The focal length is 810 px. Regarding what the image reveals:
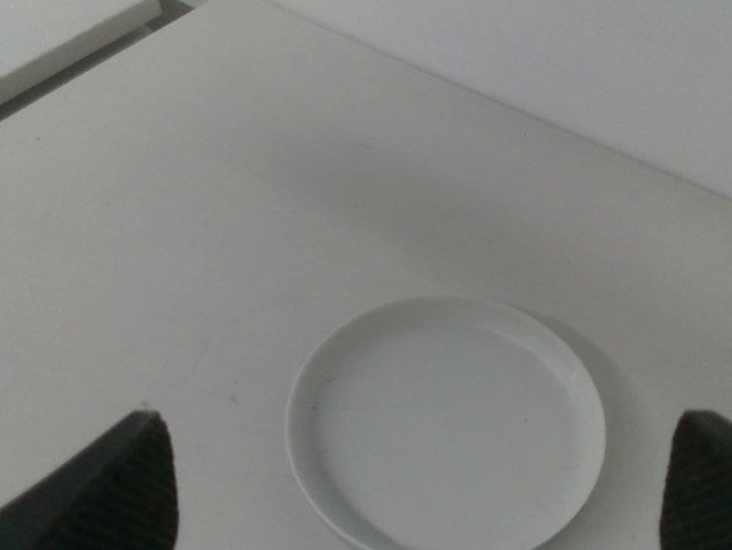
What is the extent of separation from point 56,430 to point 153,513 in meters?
0.451

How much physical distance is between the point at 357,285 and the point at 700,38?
0.963 ft

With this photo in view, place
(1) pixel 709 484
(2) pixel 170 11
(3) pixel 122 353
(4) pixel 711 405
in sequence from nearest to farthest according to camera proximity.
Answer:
(1) pixel 709 484 → (4) pixel 711 405 → (3) pixel 122 353 → (2) pixel 170 11

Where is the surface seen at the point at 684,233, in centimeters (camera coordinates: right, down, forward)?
(23.7, -3.1, 60.1)

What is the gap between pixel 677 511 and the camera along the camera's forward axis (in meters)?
0.114

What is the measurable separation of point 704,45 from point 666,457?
11.08 inches

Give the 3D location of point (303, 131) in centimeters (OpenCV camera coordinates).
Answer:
(-5.4, -12.4, 69.8)

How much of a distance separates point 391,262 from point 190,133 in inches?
9.13

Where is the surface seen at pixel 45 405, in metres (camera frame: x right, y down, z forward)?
(-0.208, 0.085, 0.534)

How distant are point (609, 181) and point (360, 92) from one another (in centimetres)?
23.7

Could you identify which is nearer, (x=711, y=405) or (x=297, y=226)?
(x=711, y=405)

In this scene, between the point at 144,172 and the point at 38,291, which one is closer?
the point at 38,291

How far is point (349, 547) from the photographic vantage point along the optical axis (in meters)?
0.460

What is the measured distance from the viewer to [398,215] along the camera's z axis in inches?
24.72

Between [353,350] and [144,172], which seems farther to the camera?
[144,172]

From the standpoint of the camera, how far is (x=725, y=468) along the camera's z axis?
0.325 ft

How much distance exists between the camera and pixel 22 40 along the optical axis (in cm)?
82.6

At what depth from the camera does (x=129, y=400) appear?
0.533m

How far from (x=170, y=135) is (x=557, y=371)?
15.44 inches

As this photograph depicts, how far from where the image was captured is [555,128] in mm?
687

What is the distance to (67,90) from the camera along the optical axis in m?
0.757

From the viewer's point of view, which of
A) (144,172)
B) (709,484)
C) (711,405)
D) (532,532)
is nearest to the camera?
(709,484)

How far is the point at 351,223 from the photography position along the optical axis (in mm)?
626
